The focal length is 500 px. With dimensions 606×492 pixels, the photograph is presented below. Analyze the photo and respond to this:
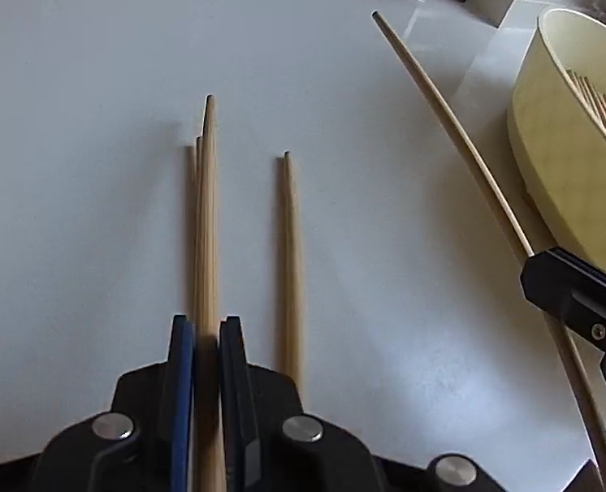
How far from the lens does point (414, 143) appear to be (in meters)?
0.285

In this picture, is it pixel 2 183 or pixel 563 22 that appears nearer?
pixel 2 183

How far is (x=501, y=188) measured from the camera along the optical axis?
290 mm

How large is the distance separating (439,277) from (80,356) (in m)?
0.162

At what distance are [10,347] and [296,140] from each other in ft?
0.558

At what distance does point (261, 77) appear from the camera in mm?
277

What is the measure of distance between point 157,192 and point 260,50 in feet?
0.445

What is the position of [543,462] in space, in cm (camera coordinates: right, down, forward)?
(11.4, 9.9, 19.4)

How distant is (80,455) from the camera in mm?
66

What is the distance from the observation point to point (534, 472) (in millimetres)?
190

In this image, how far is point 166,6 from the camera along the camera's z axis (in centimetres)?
29.3

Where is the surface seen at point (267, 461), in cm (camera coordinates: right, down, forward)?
(-0.5, 3.5, 7.6)

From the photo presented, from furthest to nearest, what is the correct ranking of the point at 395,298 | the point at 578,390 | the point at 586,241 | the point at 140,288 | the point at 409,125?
the point at 409,125 → the point at 586,241 → the point at 395,298 → the point at 140,288 → the point at 578,390

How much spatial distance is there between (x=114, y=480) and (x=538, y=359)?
21.7cm

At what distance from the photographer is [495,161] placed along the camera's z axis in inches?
11.99

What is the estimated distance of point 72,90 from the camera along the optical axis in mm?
227

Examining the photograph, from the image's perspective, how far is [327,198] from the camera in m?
0.238

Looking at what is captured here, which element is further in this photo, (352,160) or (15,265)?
(352,160)

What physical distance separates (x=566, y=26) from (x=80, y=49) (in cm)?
36.3

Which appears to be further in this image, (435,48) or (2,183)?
(435,48)

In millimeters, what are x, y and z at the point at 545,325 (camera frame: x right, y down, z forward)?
(129, 43, 239)

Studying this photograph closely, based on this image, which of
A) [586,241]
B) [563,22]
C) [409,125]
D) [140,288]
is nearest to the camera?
[140,288]
